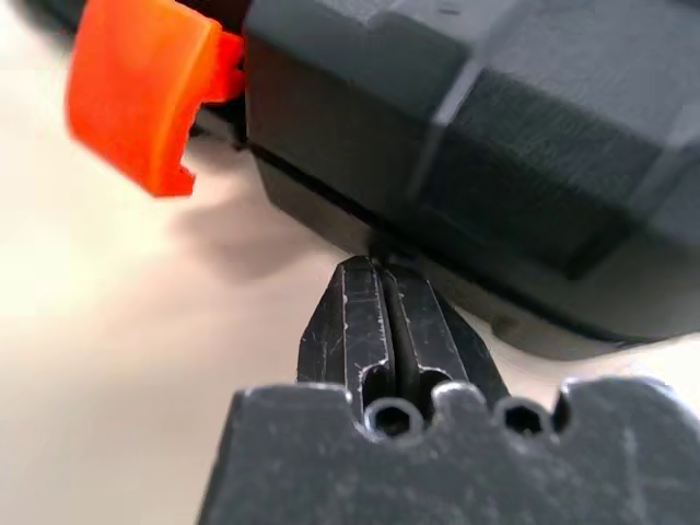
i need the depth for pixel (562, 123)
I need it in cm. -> 6.3 cm
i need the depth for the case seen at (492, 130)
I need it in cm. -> 6.0 cm
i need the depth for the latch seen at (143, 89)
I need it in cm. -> 7.7 cm
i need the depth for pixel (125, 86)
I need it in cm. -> 7.8 cm
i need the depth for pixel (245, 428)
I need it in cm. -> 4.8 cm
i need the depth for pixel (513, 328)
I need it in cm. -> 9.2 cm
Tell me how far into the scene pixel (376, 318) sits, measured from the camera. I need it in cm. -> 6.7 cm
